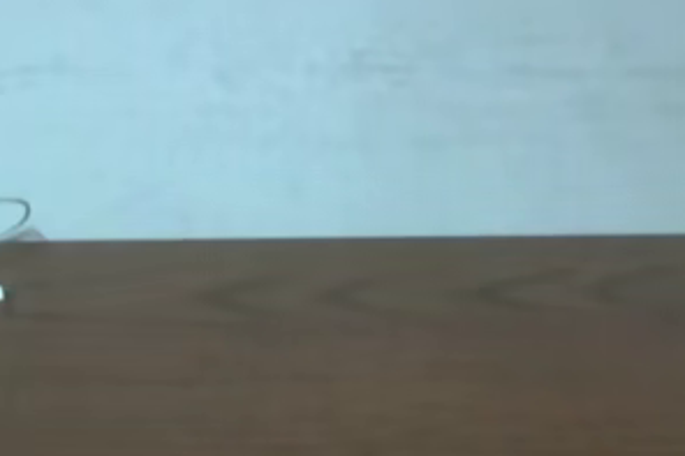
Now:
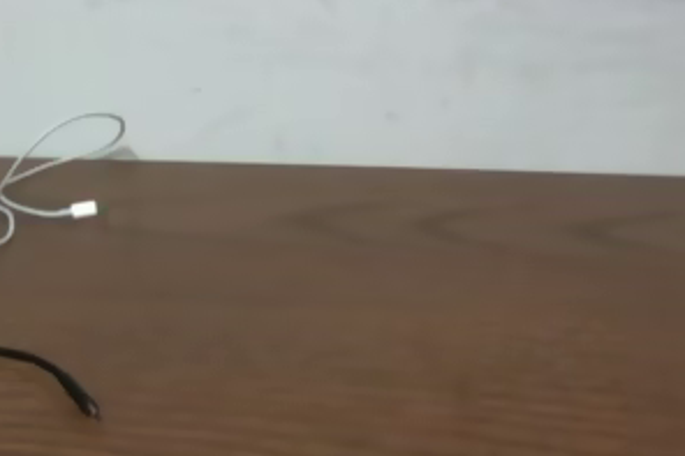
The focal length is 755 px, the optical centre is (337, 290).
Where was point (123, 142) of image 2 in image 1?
[29, 224]
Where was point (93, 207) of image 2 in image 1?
[0, 292]
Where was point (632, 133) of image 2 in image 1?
[521, 197]
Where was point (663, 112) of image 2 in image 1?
[547, 178]
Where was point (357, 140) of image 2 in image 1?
[263, 213]
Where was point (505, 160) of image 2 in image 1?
[405, 227]
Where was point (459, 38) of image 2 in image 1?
[355, 115]
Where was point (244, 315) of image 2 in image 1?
[156, 398]
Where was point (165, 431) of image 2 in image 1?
out of view
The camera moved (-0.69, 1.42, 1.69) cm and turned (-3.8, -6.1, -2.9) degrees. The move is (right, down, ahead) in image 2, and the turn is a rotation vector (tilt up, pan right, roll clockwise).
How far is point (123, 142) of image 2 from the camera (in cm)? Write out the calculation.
Match in image 1: (29, 224)
Lens distortion: small
Corrected for the turn = (29, 224) rotated by (3.8, 6.1, 2.9) degrees = (122, 163)
Disparity in y = 163 - 142 = 21 px
Pixels from centre = 163 - 290 = -127 px
Depth = (focal length × move down - pixels from centre × move ahead) / disparity = (755 × 1.42 - (-127) × 1.69) / 21 = (1072.1 - (-214.63)) / 21 = 1286.73 / 21 = 61.3 cm
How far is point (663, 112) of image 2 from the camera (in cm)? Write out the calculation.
Match in image 1: (547, 178)
Lens distortion: small
Corrected for the turn = (547, 178) rotated by (3.8, 6.1, 2.9) degrees = (647, 135)
Disparity in y = 135 - 112 = 23 px
Pixels from centre = 135 - 290 = -155 px
Depth = (focal length × move down - pixels from centre × move ahead) / disparity = (755 × 1.42 - (-155) × 1.69) / 23 = (1072.1 - (-261.95)) / 23 = 1334.05 / 23 = 58.0 cm
